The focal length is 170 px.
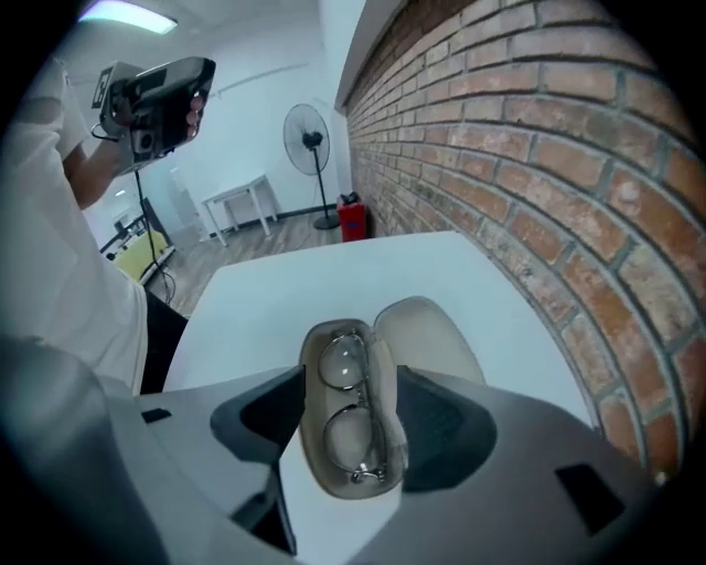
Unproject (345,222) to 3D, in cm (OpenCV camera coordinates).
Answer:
(-5.4, -48.0, 122.4)

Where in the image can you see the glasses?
(344, 411)

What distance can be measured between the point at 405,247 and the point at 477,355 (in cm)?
23.0

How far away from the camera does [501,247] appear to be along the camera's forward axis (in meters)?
0.251

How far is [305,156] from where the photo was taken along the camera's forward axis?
162.3 centimetres

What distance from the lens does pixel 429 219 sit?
1.612 feet

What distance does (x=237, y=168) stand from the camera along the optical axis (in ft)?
5.713

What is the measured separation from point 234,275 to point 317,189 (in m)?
2.334

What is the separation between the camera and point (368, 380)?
153mm

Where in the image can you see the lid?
(429, 338)

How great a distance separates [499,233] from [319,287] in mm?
348

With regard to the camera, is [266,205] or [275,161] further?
[266,205]

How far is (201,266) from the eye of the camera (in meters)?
1.765

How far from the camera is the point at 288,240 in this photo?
6.225 feet

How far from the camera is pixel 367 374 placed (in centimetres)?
15.6

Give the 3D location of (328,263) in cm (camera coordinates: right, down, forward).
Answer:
(-4.6, -4.1, 30.4)

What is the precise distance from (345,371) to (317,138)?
219.2cm

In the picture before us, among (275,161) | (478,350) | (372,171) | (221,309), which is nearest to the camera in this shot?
(478,350)

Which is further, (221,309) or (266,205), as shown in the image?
(266,205)
